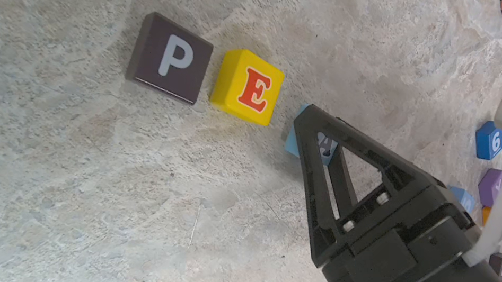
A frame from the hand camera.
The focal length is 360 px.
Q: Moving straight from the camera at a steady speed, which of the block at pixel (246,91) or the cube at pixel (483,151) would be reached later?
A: the cube
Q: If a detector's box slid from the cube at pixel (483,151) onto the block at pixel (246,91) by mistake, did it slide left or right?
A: left
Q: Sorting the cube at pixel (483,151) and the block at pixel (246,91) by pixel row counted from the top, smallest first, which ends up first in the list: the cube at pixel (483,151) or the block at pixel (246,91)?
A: the block
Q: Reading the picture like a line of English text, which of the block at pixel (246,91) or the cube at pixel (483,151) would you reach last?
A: the cube
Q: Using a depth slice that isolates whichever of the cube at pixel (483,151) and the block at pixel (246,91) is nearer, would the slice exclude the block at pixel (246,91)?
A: no
